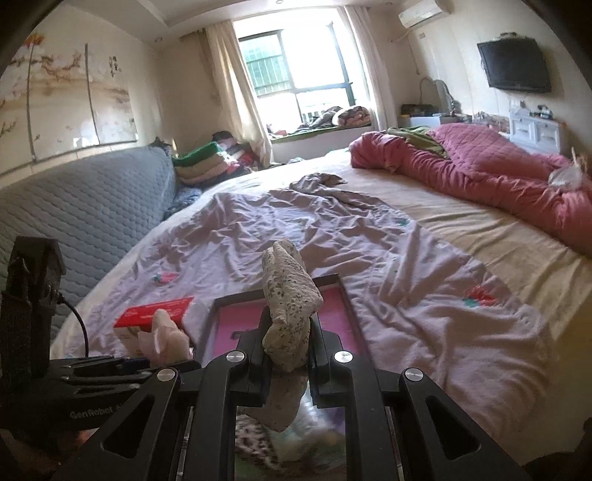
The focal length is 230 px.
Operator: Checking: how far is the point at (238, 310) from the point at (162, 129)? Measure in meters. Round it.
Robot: ~2.6 m.
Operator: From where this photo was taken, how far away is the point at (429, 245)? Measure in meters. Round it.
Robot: ~0.4 m.
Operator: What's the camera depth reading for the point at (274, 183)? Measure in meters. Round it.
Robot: ~1.3 m.
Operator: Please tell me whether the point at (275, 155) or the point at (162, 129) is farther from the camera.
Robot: The point at (275, 155).
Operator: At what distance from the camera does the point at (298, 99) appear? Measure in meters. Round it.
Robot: ~3.1 m.
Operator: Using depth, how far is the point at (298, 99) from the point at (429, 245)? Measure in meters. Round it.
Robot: ~3.6 m.
